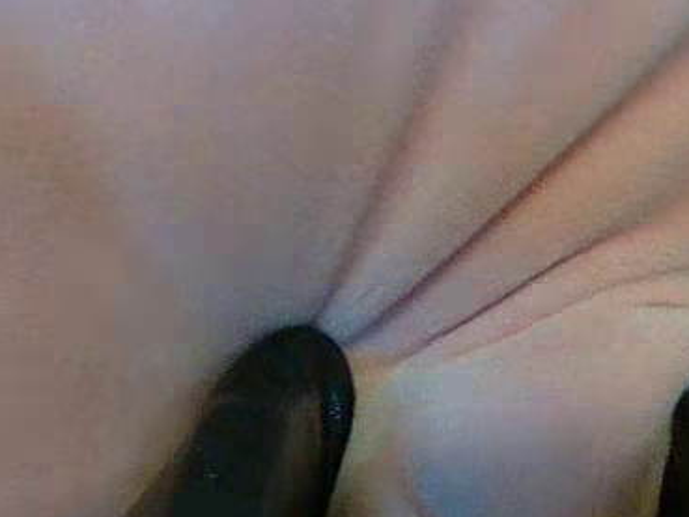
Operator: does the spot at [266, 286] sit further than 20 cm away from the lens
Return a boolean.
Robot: False
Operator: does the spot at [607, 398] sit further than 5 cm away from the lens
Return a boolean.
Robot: True
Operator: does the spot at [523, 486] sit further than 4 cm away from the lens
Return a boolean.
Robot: True
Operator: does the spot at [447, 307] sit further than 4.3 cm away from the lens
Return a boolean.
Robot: True
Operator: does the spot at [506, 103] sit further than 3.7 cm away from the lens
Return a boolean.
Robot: True
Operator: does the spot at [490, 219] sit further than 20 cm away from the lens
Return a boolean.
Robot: False
